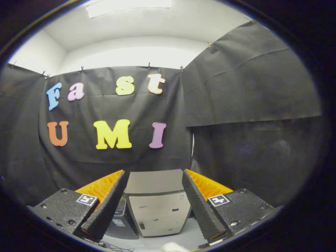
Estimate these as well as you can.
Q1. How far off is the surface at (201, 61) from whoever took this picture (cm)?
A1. Its depth is about 77.7 centimeters.

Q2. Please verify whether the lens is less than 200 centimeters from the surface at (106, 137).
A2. Yes

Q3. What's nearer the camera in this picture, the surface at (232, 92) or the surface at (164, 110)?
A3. The nearer one is the surface at (232, 92).

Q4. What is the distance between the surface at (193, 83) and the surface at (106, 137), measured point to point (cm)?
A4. About 100.5 centimeters apart.

